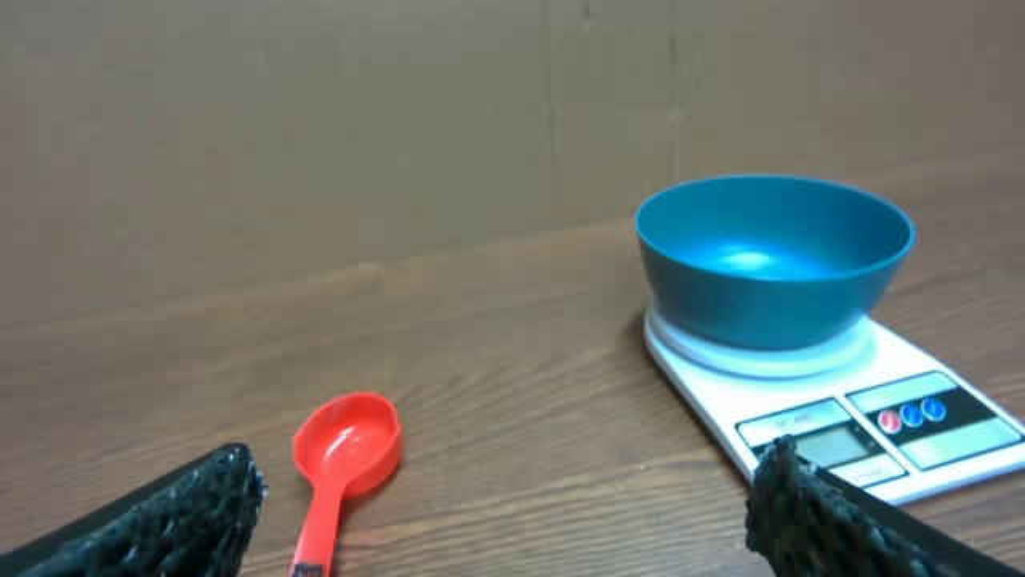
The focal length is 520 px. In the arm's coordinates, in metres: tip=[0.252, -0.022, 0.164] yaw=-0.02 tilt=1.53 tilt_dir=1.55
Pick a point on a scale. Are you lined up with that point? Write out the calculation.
Scale: at (888, 419)
Going straight down, the gripper lands: below the image
Offset right in the image ≈ 0.199 m
Offset up in the image ≈ 0.155 m
Image right, in the arm's axes = (cos(yaw), sin(yaw)) = (cos(-0.02), sin(-0.02)) = (1.000, -0.020)
Image up, in the arm's axes = (-sin(yaw), cos(yaw)) = (0.020, 1.000)
Move = offset right * image right + offset up * image up = 0.199 * (1.000, -0.020) + 0.155 * (0.020, 1.000) = (0.202, 0.151) m
New position = tip + move = (0.252, -0.022) + (0.202, 0.151) = (0.454, 0.129) m
Distance to move = sqrt(0.202^2 + 0.151^2) = 0.252 m
Lined up (within 0.02 m)? 0.252 >= 0.02, so no
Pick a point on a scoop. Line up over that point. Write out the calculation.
Scoop: at (346, 441)
Going straight down, the gripper lands: below the image
Offset right in the image ≈ -0.125 m
Offset up in the image ≈ 0.180 m
Image right, in the arm's axes = (cos(yaw), sin(yaw)) = (cos(-0.02), sin(-0.02)) = (1.000, -0.020)
Image up, in the arm's axes = (-sin(yaw), cos(yaw)) = (0.020, 1.000)
Move = offset right * image right + offset up * image up = -0.125 * (1.000, -0.020) + 0.180 * (0.020, 1.000) = (-0.121, 0.182) m
New position = tip + move = (0.252, -0.022) + (-0.121, 0.182) = (0.131, 0.160) m
Distance to move = sqrt((-0.121)^2 + 0.182^2) = 0.219 m
Lined up before the move (within 0.02 m)? 0.219 >= 0.02, so no
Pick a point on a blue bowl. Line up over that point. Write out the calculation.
Blue bowl: at (774, 249)
Going straight down, the gripper lands: below the image
Offset right in the image ≈ 0.196 m
Offset up in the image ≈ 0.309 m
Image right, in the arm's axes = (cos(yaw), sin(yaw)) = (cos(-0.02), sin(-0.02)) = (1.000, -0.020)
Image up, in the arm's axes = (-sin(yaw), cos(yaw)) = (0.020, 1.000)
Move = offset right * image right + offset up * image up = 0.196 * (1.000, -0.020) + 0.309 * (0.020, 1.000) = (0.202, 0.305) m
New position = tip + move = (0.252, -0.022) + (0.202, 0.305) = (0.454, 0.283) m
Distance to move = sqrt(0.202^2 + 0.305^2) = 0.366 m
Lined up before the move (within 0.02 m)? 0.366 >= 0.02, so no
